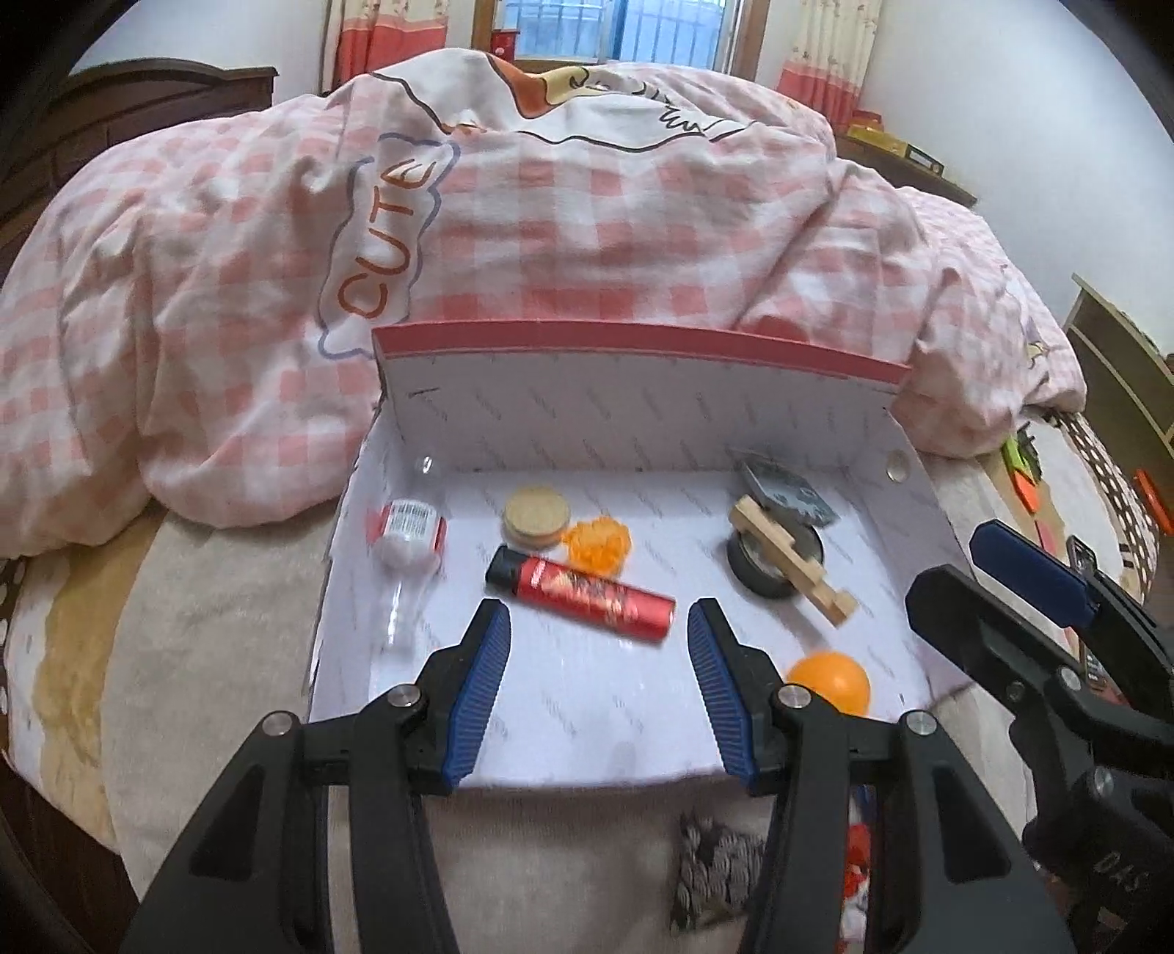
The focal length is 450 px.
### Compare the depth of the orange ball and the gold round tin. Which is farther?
the gold round tin

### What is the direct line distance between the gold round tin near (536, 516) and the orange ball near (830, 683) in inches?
5.8 in

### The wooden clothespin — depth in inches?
7.4 in

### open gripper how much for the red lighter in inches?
0.8 in

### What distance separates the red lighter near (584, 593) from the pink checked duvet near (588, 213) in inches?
6.9 in

